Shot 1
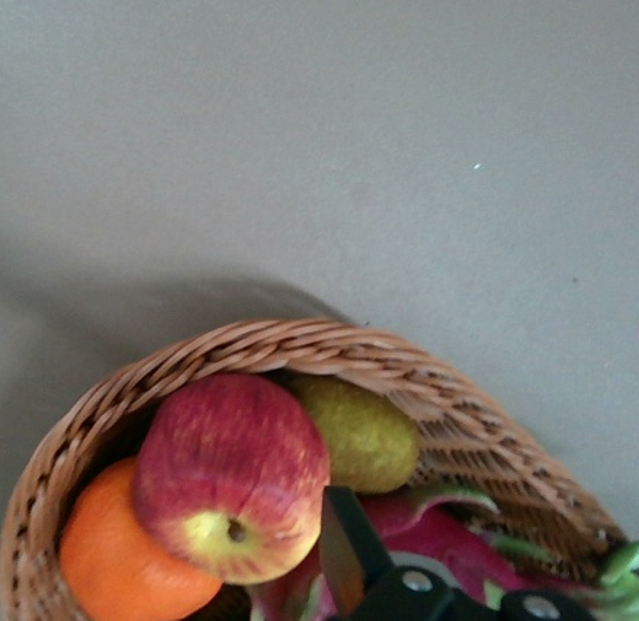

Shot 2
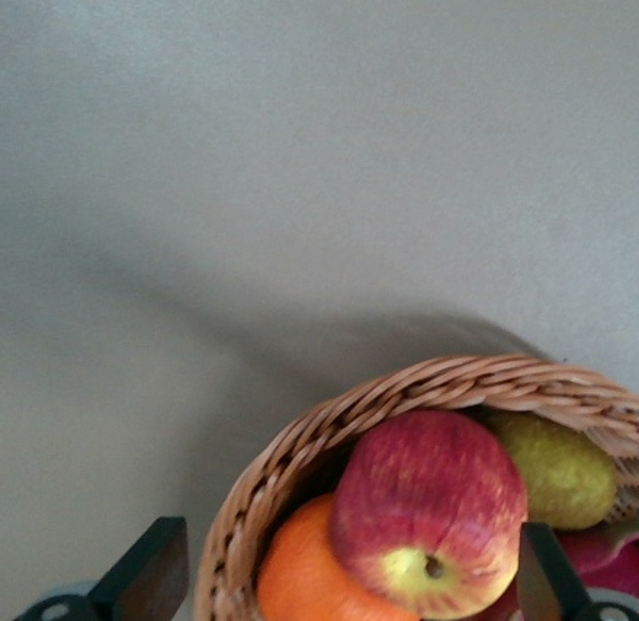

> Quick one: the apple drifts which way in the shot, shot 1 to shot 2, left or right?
Right
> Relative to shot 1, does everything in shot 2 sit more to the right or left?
Right
